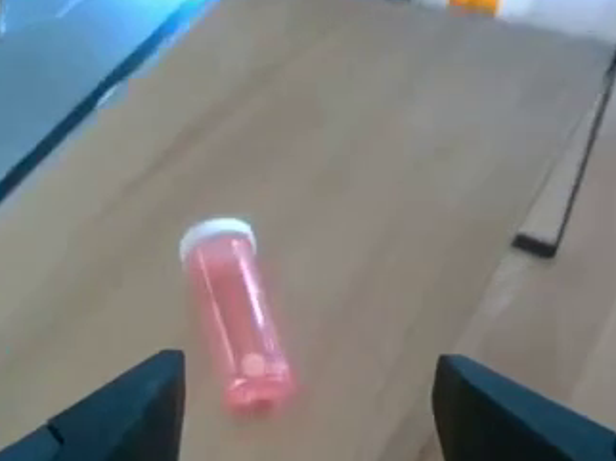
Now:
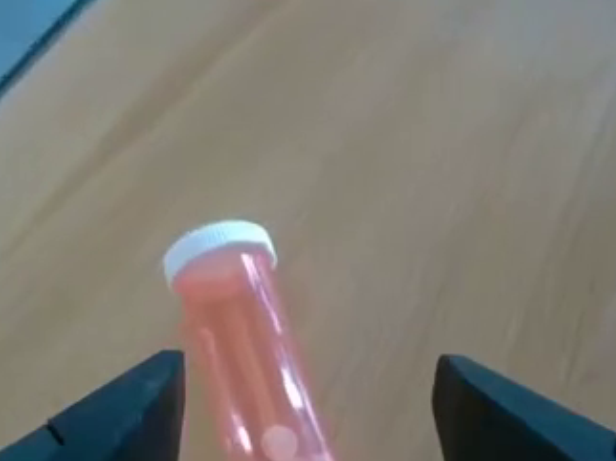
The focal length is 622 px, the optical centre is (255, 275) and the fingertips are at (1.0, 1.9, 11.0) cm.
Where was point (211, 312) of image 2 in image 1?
[209, 277]
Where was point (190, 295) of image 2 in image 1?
[195, 265]
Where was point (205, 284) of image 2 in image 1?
[206, 258]
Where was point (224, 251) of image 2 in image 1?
[219, 237]
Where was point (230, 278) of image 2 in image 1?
[223, 255]
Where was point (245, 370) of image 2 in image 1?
[233, 317]
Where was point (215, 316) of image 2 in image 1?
[212, 280]
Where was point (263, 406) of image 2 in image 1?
[244, 340]
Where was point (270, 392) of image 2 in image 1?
[250, 331]
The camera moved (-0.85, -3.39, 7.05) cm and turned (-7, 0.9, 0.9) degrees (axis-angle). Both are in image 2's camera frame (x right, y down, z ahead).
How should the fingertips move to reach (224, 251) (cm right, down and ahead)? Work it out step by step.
Match in image 1: (219, 237)
Lens distortion: small
With the camera's turn undone = (219, 237) rotated by (7, -0.9, -0.9) degrees = (207, 160)
Disparity in y = 160 - 251 = -91 px
Pixels from centre = 160 - 275 = -115 px
Depth = (focal length · move down - pixels from centre · move ahead) / disparity = (622 · (-3.39) - (-115) · 7.05) / (-91) = (-2108.58 - (-810.75)) / (-91) = -1297.83 / (-91) = 14.3 cm
Right of the camera = (x - centre x) · depth / focal length = (224 - 255) · 14.3 / 622 = -0.7 cm
Down from the camera = (y - centre y) · depth / focal length = (251 - 275) · 14.3 / 622 = -0.6 cm
From the fingertips = (right, down, depth) - fingertips = (-0.7, -0.6, 14.3) - (1.0, 1.9, 11.0) = (-1.7, -2.5, 3.3) cm
If I closed now, would that point be between the fingertips? no
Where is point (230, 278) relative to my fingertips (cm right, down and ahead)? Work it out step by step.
Match in image 1: (223, 255)
Lens distortion: small
With the camera's turn undone = (223, 255) rotated by (7, -0.9, -0.9) degrees = (212, 179)
Disparity in y = 179 - 278 = -99 px
Pixels from centre = 179 - 275 = -96 px
Depth = (focal length · move down - pixels from centre · move ahead) / disparity = (622 · (-3.39) - (-96) · 7.05) / (-99) = (-2108.58 - (-676.8)) / (-99) = -1431.78 / (-99) = 14.5 cm
Right of the camera = (x - centre x) · depth / focal length = (230 - 255) · 14.5 / 622 = -0.6 cm
Down from the camera = (y - centre y) · depth / focal length = (278 - 275) · 14.5 / 622 = 0.1 cm
From the fingertips = (right, down, depth) - fingertips = (-0.6, 0.1, 14.5) - (1.0, 1.9, 11.0) = (-1.6, -1.8, 3.5) cm
If I closed now, would that point be between the fingertips? no
